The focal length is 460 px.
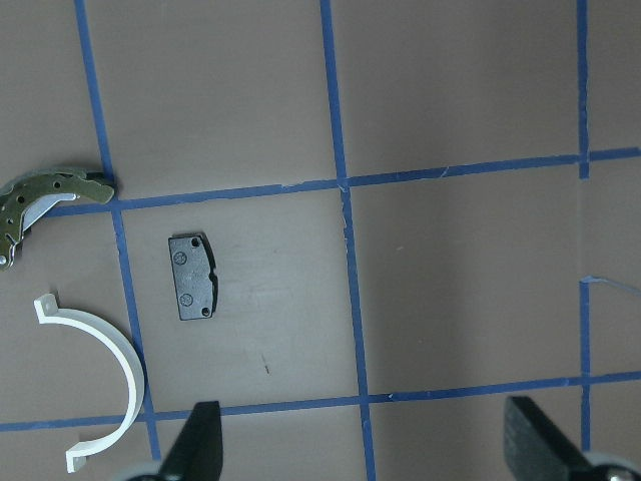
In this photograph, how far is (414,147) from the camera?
466 millimetres

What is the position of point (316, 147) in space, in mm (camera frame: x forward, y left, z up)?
(469, 6, 96)

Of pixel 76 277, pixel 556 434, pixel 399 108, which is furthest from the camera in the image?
pixel 76 277

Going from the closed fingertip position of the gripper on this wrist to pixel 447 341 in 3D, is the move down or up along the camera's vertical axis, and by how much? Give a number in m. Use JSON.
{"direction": "down", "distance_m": 0.048}

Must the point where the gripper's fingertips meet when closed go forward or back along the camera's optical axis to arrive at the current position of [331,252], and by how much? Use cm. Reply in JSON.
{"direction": "forward", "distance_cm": 32.5}

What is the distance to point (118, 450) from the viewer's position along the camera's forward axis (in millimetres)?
528

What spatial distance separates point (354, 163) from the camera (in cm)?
47.0

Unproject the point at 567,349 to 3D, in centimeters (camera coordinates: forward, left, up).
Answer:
(49.5, -26.1, -11.4)

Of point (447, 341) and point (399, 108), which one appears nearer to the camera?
point (399, 108)

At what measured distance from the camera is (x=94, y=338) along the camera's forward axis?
19.91 inches

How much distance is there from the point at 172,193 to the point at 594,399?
1.647 feet

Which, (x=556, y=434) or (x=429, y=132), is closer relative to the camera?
(x=556, y=434)

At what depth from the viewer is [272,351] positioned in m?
0.504

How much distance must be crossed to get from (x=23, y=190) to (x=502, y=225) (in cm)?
48.5

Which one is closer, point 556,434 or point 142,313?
point 556,434

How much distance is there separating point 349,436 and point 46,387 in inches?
13.47

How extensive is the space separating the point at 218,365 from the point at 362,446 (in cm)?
18.4

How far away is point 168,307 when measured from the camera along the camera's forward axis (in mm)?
499

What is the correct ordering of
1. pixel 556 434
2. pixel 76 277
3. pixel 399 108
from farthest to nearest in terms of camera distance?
pixel 76 277, pixel 399 108, pixel 556 434

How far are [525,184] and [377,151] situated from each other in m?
0.154

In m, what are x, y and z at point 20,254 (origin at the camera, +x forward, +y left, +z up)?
(0.494, 0.322, -0.012)

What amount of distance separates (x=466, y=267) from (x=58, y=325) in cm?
44.2

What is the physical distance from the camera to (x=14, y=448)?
530 millimetres

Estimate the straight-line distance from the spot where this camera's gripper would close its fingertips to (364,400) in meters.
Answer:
0.371

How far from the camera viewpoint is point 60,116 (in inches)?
18.48

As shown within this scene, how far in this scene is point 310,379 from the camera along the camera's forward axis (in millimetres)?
508

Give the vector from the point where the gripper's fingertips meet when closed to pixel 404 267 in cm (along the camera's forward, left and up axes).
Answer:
(32.6, -7.2, 3.2)
